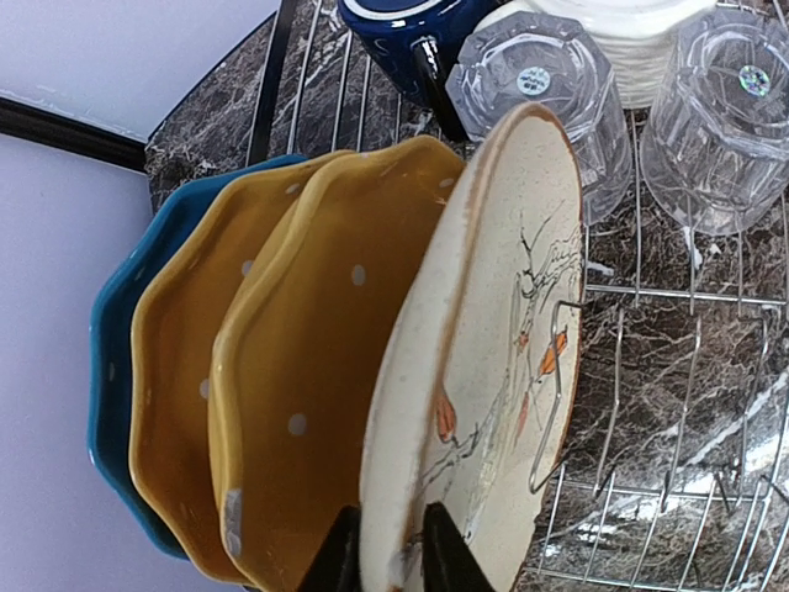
Which half, top or bottom, does the blue plate at (188,204) occupy after the frame is given a three-quarter turn anticlockwise?
Top.

Suppose a robot drags the blue plate at (188,204) a little to the left. Relative to the image, is that toward the centre or away from the centre?
Away from the centre.

